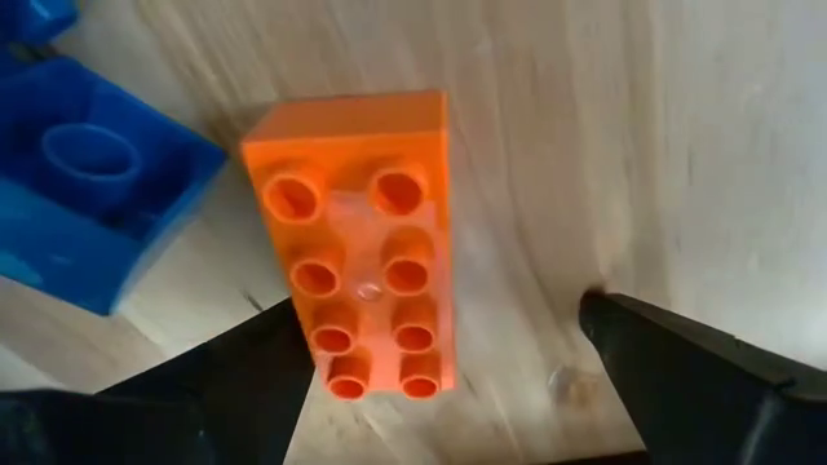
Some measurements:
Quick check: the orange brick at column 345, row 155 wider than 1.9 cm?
Yes
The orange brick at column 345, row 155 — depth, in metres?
0.067 m
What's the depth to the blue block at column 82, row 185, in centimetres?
6.5 cm
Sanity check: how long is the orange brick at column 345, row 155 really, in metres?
0.064 m
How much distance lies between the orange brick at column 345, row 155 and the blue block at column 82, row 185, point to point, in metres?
0.042 m
